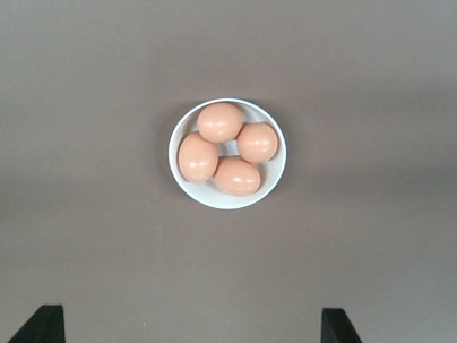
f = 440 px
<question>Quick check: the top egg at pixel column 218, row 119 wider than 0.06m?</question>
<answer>Nope</answer>
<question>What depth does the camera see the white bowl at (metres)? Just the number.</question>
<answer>0.469</answer>
